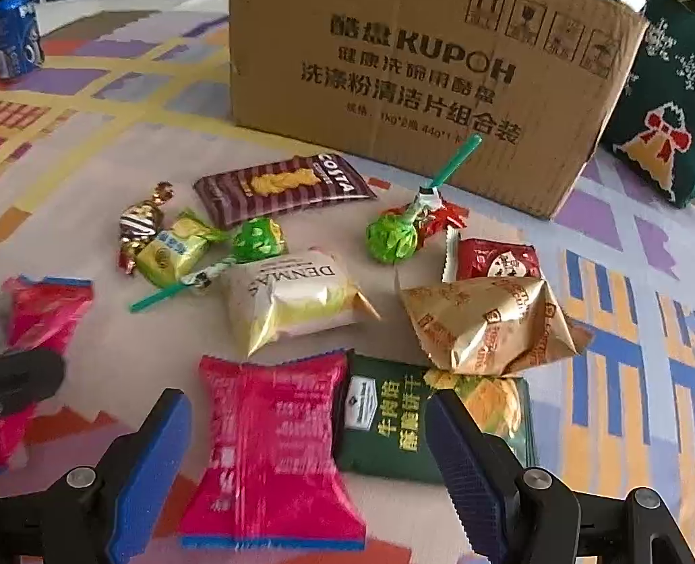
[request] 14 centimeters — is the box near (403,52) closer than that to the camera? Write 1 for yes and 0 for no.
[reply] 0
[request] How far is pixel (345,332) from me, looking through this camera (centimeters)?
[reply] 17.6 centimeters
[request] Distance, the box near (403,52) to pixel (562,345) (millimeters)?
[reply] 165 millimeters
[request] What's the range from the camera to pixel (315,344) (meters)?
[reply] 0.170 meters
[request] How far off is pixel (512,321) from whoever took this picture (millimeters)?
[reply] 144 millimeters
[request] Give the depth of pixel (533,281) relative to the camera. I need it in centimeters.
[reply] 15.2 centimeters
